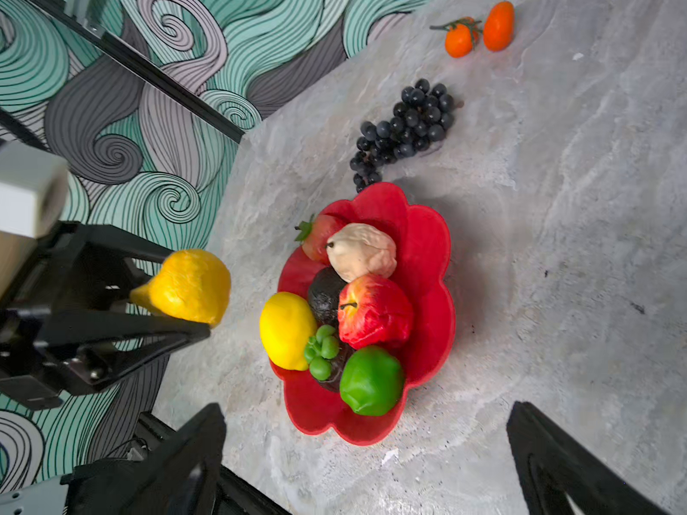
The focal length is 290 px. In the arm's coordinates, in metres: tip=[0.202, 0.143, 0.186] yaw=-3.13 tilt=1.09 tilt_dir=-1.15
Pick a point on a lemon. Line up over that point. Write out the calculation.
Lemon: pixel (286, 319)
Where the gripper would land: (505, 420)
Gap right in the picture: about -0.192 m
Gap up in the picture: about 0.089 m
Picture right, in the arm's axes = (cos(yaw), sin(yaw)) = (cos(-3.13), sin(-3.13)) = (-1.000, -0.012)
Picture up, in the arm's axes = (-sin(yaw), cos(yaw)) = (0.012, -1.000)
Move = gap right * picture right + gap up * picture up = -0.192 * (-1.000, -0.012) + 0.089 * (0.012, -1.000) = (0.193, -0.087) m
New position = tip + move = (0.202, 0.143) + (0.193, -0.087) = (0.395, 0.056) m
Length of the move = sqrt(0.193^2 + (-0.087)^2) = 0.212 m
Lined up to begin with (within 0.02 m)? 0.212 >= 0.02, so no
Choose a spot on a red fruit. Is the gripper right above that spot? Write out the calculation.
Red fruit: pixel (375, 313)
Where the gripper would land: (505, 420)
Gap right in the picture: about -0.077 m
Gap up in the picture: about 0.077 m
Picture right, in the arm's axes = (cos(yaw), sin(yaw)) = (cos(-3.13), sin(-3.13)) = (-1.000, -0.012)
Picture up, in the arm's axes = (-sin(yaw), cos(yaw)) = (0.012, -1.000)
Move = gap right * picture right + gap up * picture up = -0.077 * (-1.000, -0.012) + 0.077 * (0.012, -1.000) = (0.078, -0.076) m
New position = tip + move = (0.202, 0.143) + (0.078, -0.076) = (0.280, 0.067) m
Length of the move = sqrt(0.078^2 + (-0.076)^2) = 0.109 m
Lined up (within 0.02 m)? 0.109 >= 0.02, so no
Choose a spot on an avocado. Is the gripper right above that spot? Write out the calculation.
Avocado: pixel (326, 286)
Where the gripper would land: (505, 420)
Gap right in the picture: about -0.150 m
Gap up in the picture: about 0.122 m
Picture right, in the arm's axes = (cos(yaw), sin(yaw)) = (cos(-3.13), sin(-3.13)) = (-1.000, -0.012)
Picture up, in the arm's axes = (-sin(yaw), cos(yaw)) = (0.012, -1.000)
Move = gap right * picture right + gap up * picture up = -0.150 * (-1.000, -0.012) + 0.122 * (0.012, -1.000) = (0.151, -0.120) m
New position = tip + move = (0.202, 0.143) + (0.151, -0.120) = (0.353, 0.023) m
Length of the move = sqrt(0.151^2 + (-0.120)^2) = 0.193 m
Lined up (within 0.02 m)? 0.193 >= 0.02, so no
